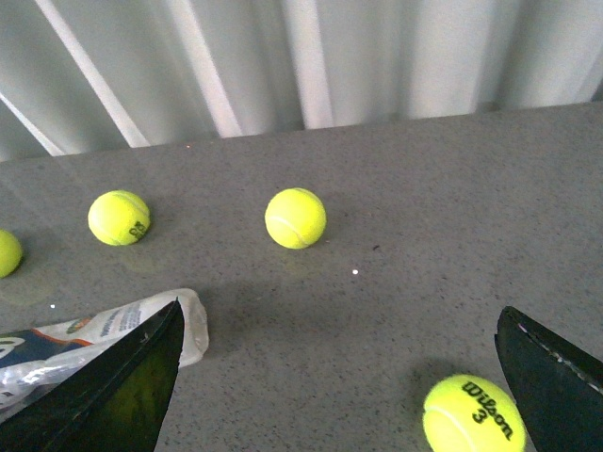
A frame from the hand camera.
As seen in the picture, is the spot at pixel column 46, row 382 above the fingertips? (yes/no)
No
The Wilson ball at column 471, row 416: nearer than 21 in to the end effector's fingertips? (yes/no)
Yes
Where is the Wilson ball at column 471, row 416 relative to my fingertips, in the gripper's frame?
4.3 in to the right, then 6.7 in down, then 3.2 in forward
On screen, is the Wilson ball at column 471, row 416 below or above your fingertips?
Below
